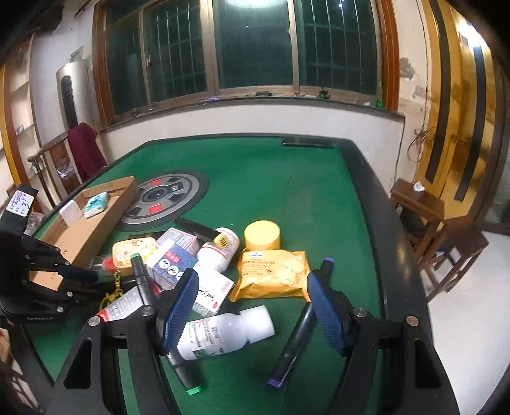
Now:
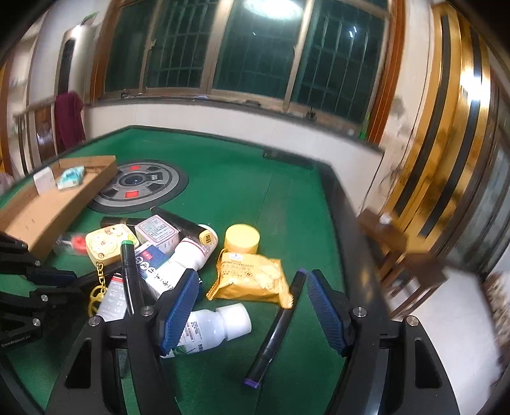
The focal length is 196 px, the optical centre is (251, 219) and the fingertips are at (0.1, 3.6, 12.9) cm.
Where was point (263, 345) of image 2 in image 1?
[287, 344]
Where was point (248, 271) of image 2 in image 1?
[268, 268]
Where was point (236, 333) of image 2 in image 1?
[257, 336]
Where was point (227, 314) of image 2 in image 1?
[248, 318]
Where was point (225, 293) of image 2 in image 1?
[248, 293]
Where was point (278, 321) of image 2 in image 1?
[304, 317]
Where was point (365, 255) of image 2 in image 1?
[398, 231]
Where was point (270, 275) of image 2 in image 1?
[292, 270]
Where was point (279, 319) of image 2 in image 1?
[305, 314]
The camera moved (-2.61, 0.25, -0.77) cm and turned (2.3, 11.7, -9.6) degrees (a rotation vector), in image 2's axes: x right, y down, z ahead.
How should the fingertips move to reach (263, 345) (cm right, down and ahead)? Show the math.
Match in image 1: (287, 344)
Lens distortion: significant, but it mostly cancels in the depth
Without the rotation = (287, 344) rotated by (-2.3, -11.7, 9.6) degrees = (225, 356)
Parallax in x = 225 - 263 = -38 px
Pixels from centre = 225 - 251 = -26 px
Depth = (focal length · move right - pixels from centre · move ahead) / parallax = (196 · (-2.61) - (-26) · (-0.77)) / (-38) = (-511.56 - 20.02) / (-38) = -531.58 / (-38) = 14.0 cm
Right of the camera ≈ 1.0 cm
Down from the camera ≈ 10.5 cm
From the fingertips = (right, down, depth) - fingertips = (1.0, 10.5, 14.0) - (0.1, 3.6, 12.9) = (0.9, 6.9, 1.1) cm
Between the fingers? no
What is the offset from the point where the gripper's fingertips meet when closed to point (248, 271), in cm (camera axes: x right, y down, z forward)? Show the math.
Match in image 1: (268, 268)
Lens distortion: small
Without the rotation = (268, 268) rotated by (-2.3, -11.7, 9.6) degrees = (219, 276)
Parallax in x = 219 - 248 = -29 px
Pixels from centre = 219 - 251 = -32 px
Depth = (focal length · move right - pixels from centre · move ahead) / parallax = (196 · (-2.61) - (-32) · (-0.77)) / (-29) = (-511.56 - 24.64) / (-29) = -536.2 / (-29) = 18.5 cm
Right of the camera = (x - centre x) · depth / focal length = (248 - 251) · 18.5 / 196 = -0.3 cm
Down from the camera = (y - centre y) · depth / focal length = (271 - 219) · 18.5 / 196 = 4.9 cm
From the fingertips = (right, down, depth) - fingertips = (-0.3, 4.9, 18.5) - (0.1, 3.6, 12.9) = (-0.4, 1.3, 5.6) cm
Between the fingers? no
